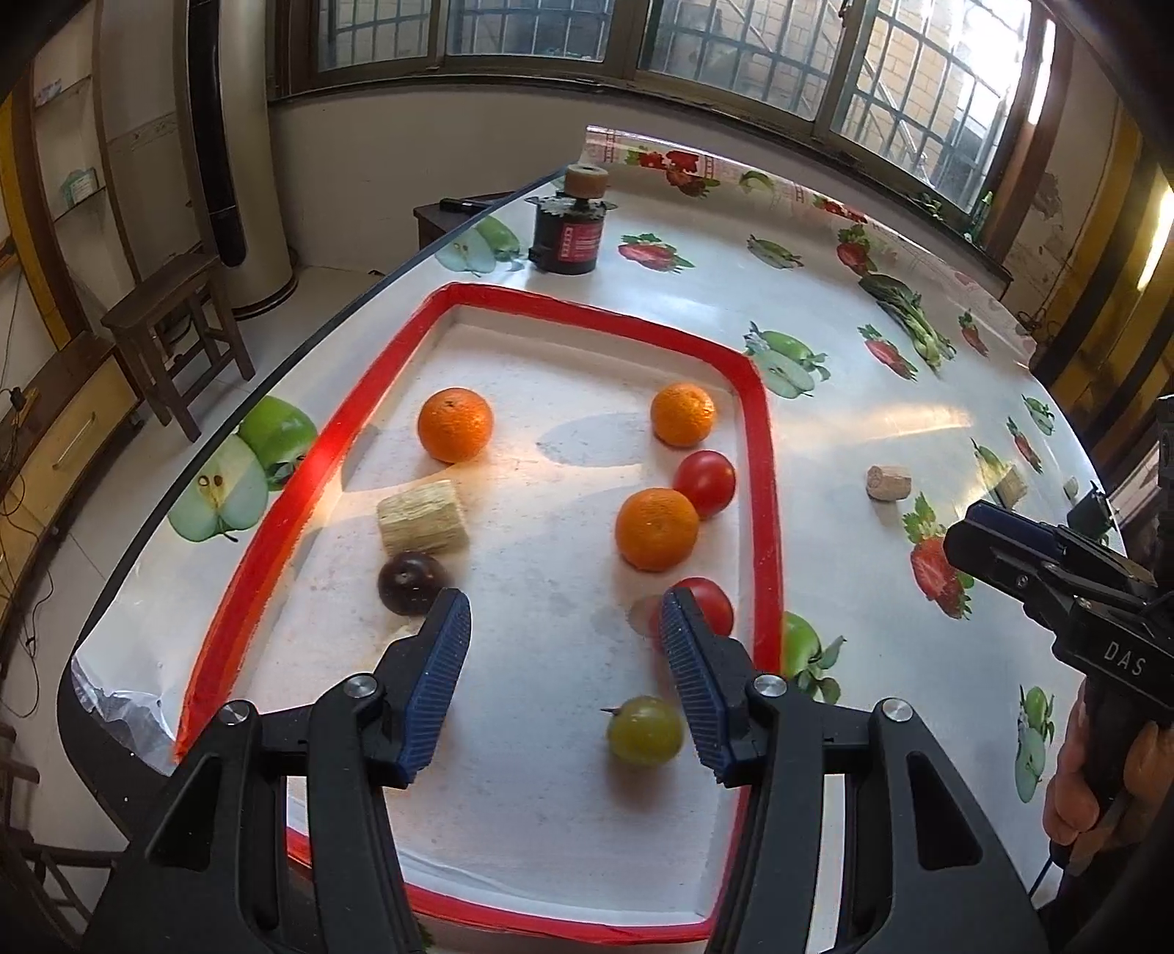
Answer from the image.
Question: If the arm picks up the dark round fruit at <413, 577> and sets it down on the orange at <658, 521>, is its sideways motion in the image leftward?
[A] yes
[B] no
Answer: [B]

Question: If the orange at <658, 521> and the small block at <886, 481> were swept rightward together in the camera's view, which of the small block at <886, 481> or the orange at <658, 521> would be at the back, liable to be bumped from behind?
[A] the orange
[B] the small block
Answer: [A]

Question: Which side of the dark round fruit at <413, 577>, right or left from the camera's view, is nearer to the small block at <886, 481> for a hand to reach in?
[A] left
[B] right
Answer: [B]

